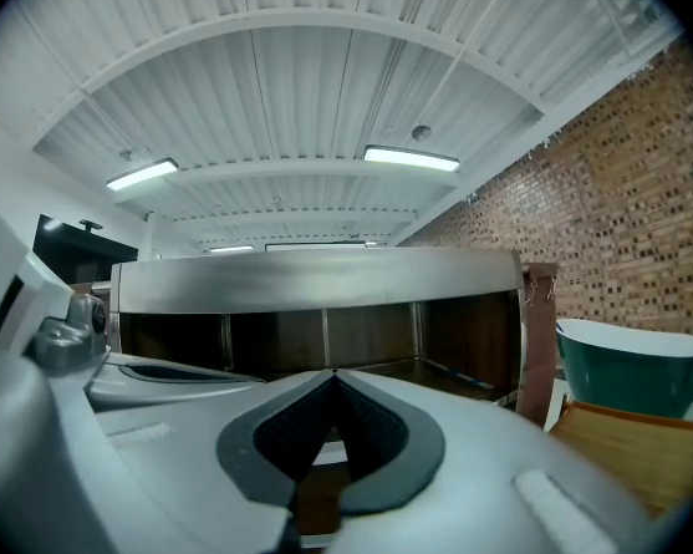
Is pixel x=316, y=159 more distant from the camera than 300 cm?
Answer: No
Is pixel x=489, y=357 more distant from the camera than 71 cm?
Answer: No
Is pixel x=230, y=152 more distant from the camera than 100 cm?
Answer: Yes
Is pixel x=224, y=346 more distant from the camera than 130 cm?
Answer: No
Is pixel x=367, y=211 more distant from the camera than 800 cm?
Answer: No
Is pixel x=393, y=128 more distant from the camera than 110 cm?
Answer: Yes
